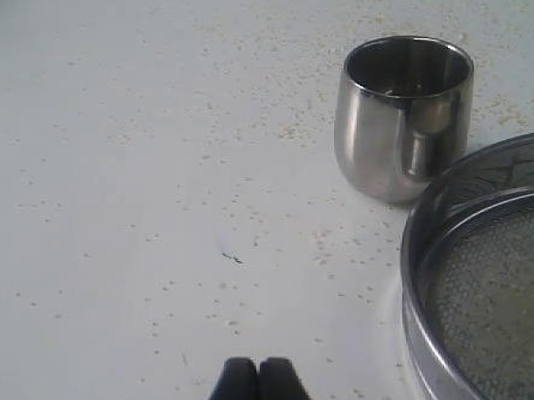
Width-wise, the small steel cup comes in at 0.07 m.
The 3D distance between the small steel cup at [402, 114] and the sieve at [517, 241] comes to 0.09 m.
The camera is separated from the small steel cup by 0.29 m.
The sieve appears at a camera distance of 0.31 m.
